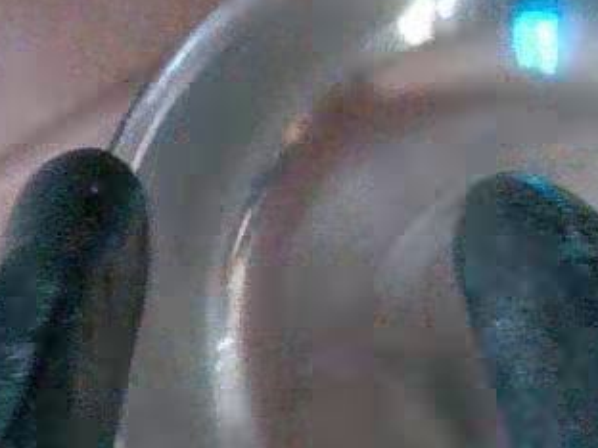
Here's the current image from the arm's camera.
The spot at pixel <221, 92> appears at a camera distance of 0.148 meters.
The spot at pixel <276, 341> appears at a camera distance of 0.134 meters.
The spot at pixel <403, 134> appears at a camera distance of 0.158 meters.
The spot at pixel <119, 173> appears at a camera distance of 0.093 meters.
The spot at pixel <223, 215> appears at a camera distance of 0.137 meters.
